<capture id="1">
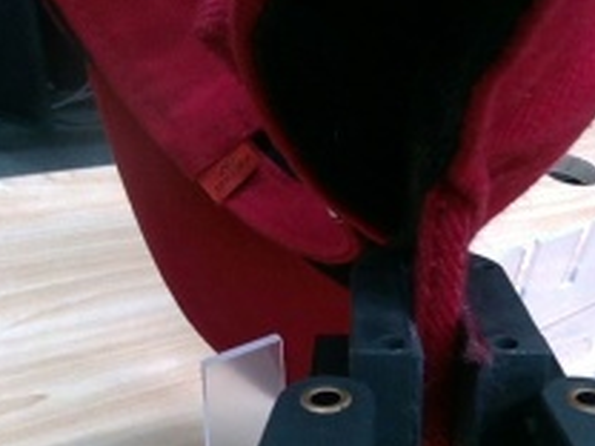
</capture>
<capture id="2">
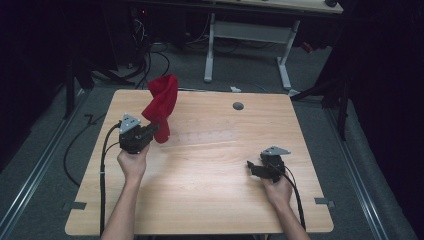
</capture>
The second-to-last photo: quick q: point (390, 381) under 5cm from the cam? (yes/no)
no
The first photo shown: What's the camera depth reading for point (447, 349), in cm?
8.7
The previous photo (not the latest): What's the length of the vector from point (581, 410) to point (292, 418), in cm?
3.4
